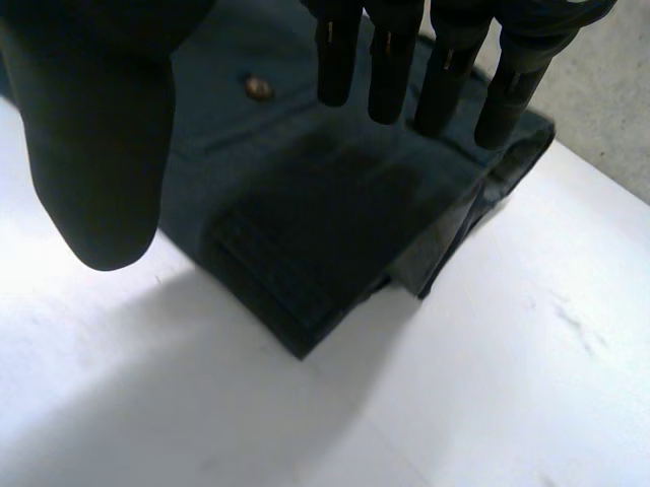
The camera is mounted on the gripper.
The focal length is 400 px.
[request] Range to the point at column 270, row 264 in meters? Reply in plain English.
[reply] It's roughly 0.18 meters from the lens.
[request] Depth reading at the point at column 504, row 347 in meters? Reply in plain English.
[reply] Somewhere near 0.20 meters.
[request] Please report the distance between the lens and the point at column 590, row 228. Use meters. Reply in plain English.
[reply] 0.36 meters.
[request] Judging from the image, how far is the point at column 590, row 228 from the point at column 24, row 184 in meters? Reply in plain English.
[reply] approx 0.42 meters
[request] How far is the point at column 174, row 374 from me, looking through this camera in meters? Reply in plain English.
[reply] The point at column 174, row 374 sits about 0.13 meters away.
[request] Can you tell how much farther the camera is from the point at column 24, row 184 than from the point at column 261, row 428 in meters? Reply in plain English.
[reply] About 0.03 meters.
